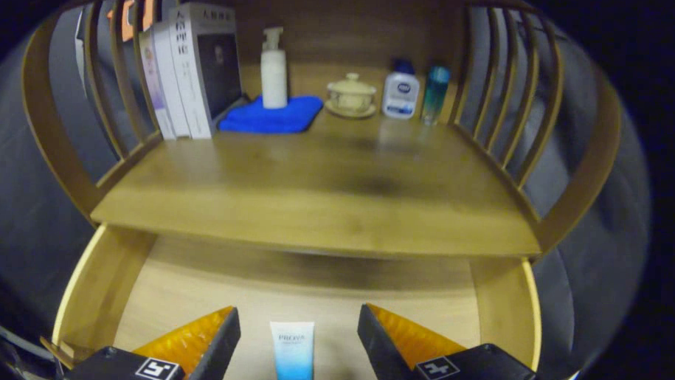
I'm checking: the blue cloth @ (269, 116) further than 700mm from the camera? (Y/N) N
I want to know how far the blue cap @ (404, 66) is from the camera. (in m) roughly 0.348m
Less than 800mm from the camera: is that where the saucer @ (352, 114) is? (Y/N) Y
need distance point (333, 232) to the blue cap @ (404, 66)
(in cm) roughly 35.4cm
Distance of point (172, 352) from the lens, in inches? roughly 2.4in
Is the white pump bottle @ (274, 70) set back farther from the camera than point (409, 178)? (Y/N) Y
